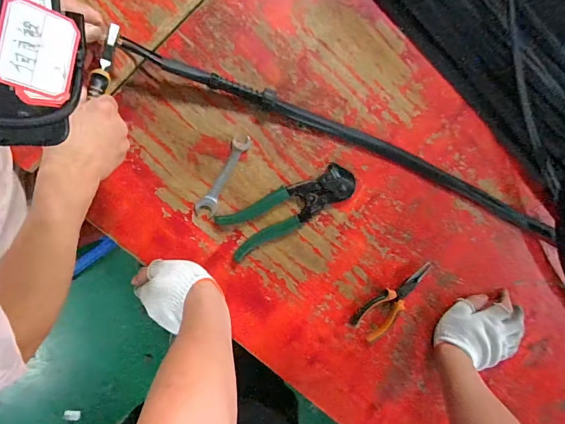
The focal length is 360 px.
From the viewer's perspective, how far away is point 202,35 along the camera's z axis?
54.4cm

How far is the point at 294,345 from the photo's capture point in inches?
22.73

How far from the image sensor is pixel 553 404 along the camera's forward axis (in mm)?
643

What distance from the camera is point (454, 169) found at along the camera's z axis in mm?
626

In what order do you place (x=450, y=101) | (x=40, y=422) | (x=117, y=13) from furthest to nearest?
1. (x=40, y=422)
2. (x=450, y=101)
3. (x=117, y=13)

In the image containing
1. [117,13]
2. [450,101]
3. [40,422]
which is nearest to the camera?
[117,13]

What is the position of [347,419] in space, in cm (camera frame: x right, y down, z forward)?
(10.5, 33.5, 58.9)

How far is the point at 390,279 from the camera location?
23.55 inches

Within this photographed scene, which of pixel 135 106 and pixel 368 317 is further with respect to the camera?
pixel 368 317

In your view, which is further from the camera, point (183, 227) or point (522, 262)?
point (522, 262)

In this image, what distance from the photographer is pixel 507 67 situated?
0.56 meters

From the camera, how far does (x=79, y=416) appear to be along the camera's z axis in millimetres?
1252

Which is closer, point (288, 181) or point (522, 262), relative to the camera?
point (288, 181)

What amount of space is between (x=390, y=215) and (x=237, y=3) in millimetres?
408

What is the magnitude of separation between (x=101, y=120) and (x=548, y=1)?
0.60m

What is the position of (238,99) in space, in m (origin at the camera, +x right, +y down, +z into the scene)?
(-0.066, -0.169, 0.548)

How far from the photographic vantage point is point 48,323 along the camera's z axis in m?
0.41

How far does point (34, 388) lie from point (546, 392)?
1.47 m

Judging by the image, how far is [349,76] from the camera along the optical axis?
586 mm

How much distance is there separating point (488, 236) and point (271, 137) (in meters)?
0.41

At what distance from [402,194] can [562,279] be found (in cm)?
33.0

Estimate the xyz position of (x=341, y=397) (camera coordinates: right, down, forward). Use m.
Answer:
(0.095, 0.297, 0.585)

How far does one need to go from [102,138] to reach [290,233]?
297mm
